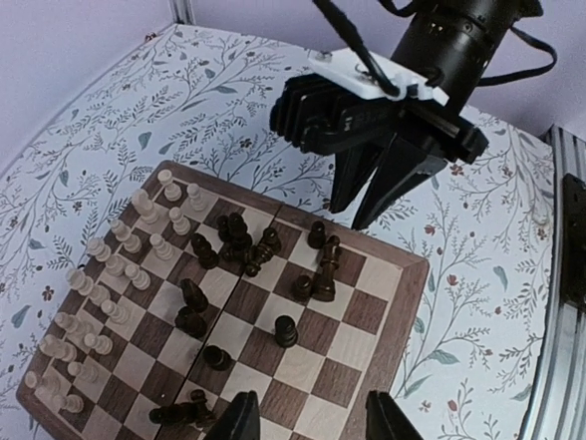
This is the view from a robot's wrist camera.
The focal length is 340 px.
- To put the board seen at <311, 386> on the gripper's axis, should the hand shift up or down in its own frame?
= down
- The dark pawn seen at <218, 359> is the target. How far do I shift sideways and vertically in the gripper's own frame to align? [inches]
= left: 2.6, down: 3.5
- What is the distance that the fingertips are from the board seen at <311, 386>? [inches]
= 6.0
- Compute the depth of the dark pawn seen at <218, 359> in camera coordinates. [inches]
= 8.9
